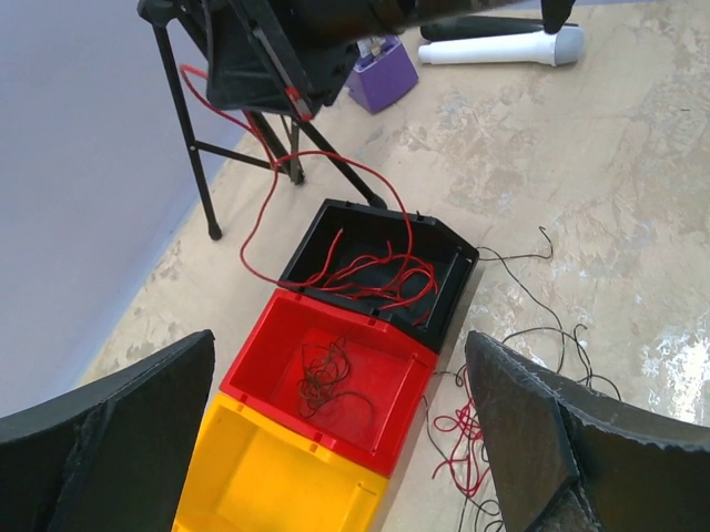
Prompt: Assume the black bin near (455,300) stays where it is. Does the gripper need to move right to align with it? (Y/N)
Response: Y.

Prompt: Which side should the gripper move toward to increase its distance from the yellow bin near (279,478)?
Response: Right.

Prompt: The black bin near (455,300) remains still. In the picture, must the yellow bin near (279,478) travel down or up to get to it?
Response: Up.

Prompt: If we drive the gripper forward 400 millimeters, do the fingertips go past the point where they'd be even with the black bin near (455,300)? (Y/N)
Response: Y.

